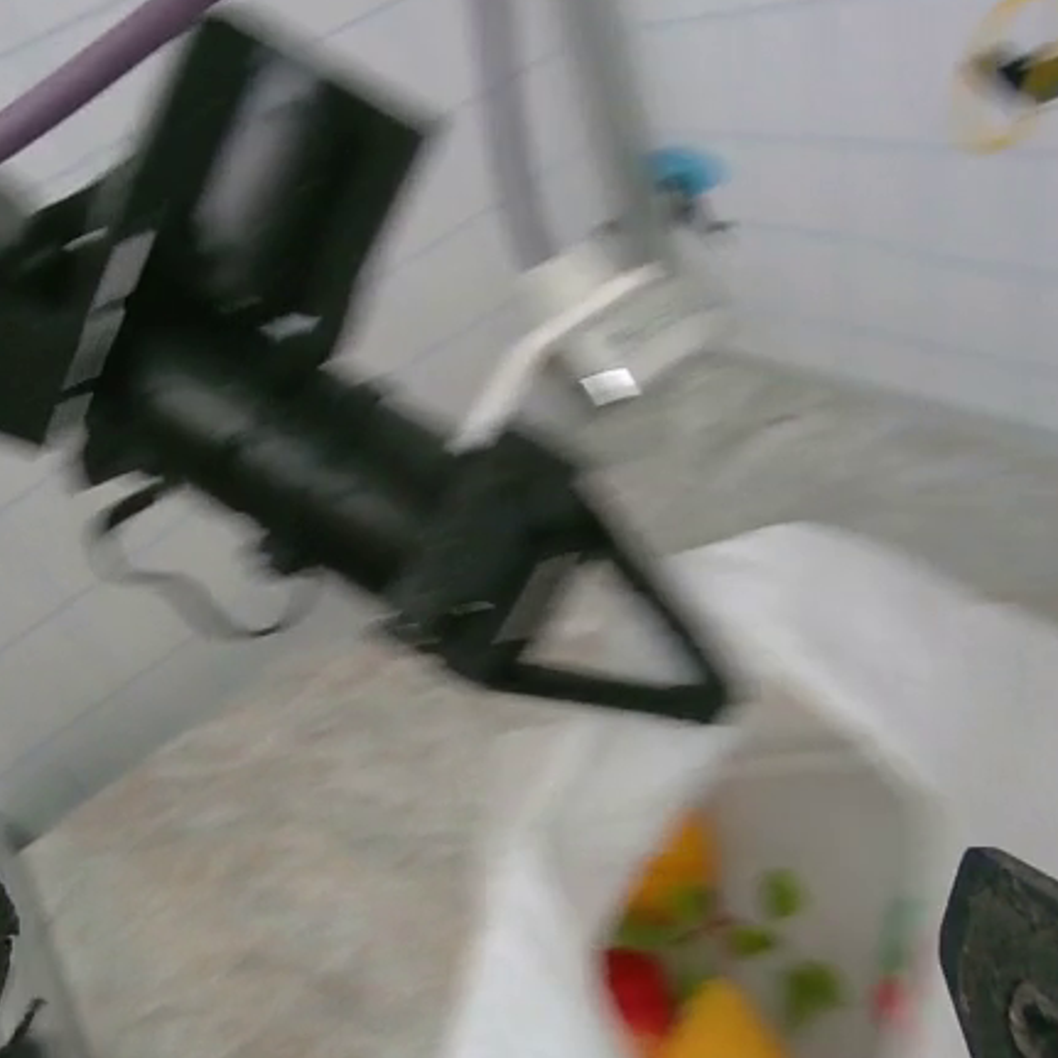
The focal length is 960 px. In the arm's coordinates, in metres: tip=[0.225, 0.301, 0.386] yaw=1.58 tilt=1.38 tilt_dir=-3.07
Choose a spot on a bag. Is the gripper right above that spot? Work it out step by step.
Bag: at (919, 722)
Where the gripper would land: below the image
Offset right in the image ~ 0.076 m
Offset up in the image ~ 0.120 m
Image right, in the arm's axes = (cos(yaw), sin(yaw)) = (cos(1.58), sin(1.58)) = (-0.009, 1.000)
Image up, in the arm's axes = (-sin(yaw), cos(yaw)) = (-1.000, -0.009)
Move = offset right * image right + offset up * image up = 0.076 * (-0.009, 1.000) + 0.120 * (-1.000, -0.009) = (-0.121, 0.075) m
New position = tip + move = (0.225, 0.301) + (-0.121, 0.075) = (0.104, 0.376) m
Length of the move = sqrt((-0.121)**2 + 0.075**2) = 0.142 m
Lined up (within 0.02 m)? 0.142 >= 0.02, so no
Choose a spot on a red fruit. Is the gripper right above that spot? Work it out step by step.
Red fruit: at (634, 975)
Where the gripper would land: below the image
Offset right in the image ~ -0.045 m
Offset up in the image ~ 0.181 m
Image right, in the arm's axes = (cos(yaw), sin(yaw)) = (cos(1.58), sin(1.58)) = (-0.009, 1.000)
Image up, in the arm's axes = (-sin(yaw), cos(yaw)) = (-1.000, -0.009)
Move = offset right * image right + offset up * image up = -0.045 * (-0.009, 1.000) + 0.181 * (-1.000, -0.009) = (-0.181, -0.047) m
New position = tip + move = (0.225, 0.301) + (-0.181, -0.047) = (0.044, 0.254) m
Length of the move = sqrt((-0.181)**2 + (-0.047)**2) = 0.187 m
Lined up (within 0.02 m)? 0.187 >= 0.02, so no
